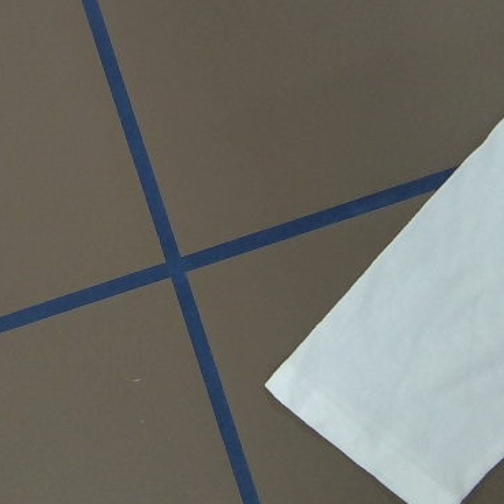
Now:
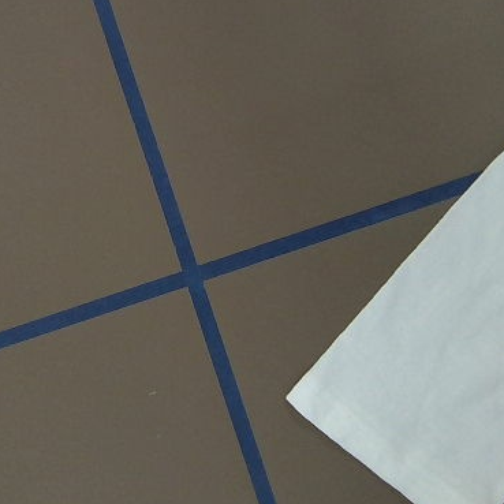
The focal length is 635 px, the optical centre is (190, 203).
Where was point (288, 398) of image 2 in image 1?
[267, 385]
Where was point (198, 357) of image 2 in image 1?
[181, 345]
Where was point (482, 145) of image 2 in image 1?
[458, 141]
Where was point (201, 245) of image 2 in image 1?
[184, 237]
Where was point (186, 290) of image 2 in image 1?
[169, 280]
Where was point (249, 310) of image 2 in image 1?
[230, 301]
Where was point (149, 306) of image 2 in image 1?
[133, 296]
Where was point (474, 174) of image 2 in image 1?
[452, 168]
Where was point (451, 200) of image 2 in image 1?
[429, 193]
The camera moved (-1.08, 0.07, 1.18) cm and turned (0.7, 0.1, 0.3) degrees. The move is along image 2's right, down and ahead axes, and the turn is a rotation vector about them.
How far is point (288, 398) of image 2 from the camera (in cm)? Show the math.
Match in image 1: (267, 385)
Lens distortion: small
Without the rotation = (267, 385) rotated by (-0.7, -0.1, -0.3) degrees = (267, 393)
Shift in x = 267 - 288 = -21 px
Pixels from centre = 267 - 190 = 77 px
Depth = (focal length * move right - pixels from centre * move ahead) / shift = (635 * (-1.08) - 77 * 1.18) / (-21) = (-685.8 - 90.86) / (-21) = -776.66 / (-21) = 37.0 cm
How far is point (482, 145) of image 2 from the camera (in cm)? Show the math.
Match in image 1: (458, 141)
Lens distortion: small
Without the rotation = (458, 141) rotated by (-0.7, -0.1, -0.3) degrees = (456, 147)
Shift in x = 456 - 482 = -26 px
Pixels from centre = 456 - 190 = 266 px
Depth = (focal length * move right - pixels from centre * move ahead) / shift = (635 * (-1.08) - 266 * 1.18) / (-26) = (-685.8 - 313.88) / (-26) = -999.68 / (-26) = 38.4 cm
